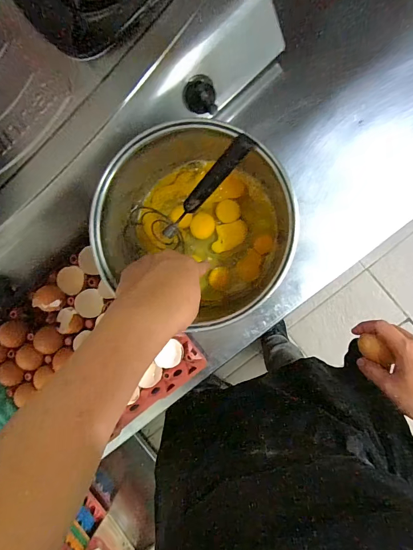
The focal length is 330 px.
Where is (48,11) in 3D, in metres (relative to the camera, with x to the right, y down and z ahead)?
(-0.204, -0.341, 0.430)

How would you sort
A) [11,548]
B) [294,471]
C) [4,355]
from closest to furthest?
1. [11,548]
2. [294,471]
3. [4,355]

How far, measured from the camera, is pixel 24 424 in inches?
10.70

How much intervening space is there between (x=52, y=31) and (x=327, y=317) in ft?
3.923

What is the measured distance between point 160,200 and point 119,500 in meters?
1.393

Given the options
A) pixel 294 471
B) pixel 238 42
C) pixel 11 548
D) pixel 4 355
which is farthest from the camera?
pixel 4 355

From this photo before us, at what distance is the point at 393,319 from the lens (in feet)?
4.164

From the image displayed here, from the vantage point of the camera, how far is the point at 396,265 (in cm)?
126.8

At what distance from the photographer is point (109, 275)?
1.336ft

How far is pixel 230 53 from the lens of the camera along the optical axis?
0.456 meters

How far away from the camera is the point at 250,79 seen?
0.490 metres

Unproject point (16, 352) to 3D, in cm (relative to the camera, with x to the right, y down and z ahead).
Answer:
(-29.8, 12.2, 52.3)

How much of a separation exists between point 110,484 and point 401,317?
4.441ft

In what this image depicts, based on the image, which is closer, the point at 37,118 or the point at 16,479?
the point at 16,479

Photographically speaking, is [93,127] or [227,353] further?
[227,353]

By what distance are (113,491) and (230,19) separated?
161.9cm

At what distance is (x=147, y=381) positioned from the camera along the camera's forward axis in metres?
0.513

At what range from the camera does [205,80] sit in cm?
44.4

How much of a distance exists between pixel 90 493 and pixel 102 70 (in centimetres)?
151.2

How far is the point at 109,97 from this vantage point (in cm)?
43.8

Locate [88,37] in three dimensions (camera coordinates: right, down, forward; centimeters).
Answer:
(-15.1, -30.4, 42.6)

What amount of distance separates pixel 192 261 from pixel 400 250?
1145 mm

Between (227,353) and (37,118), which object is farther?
(227,353)
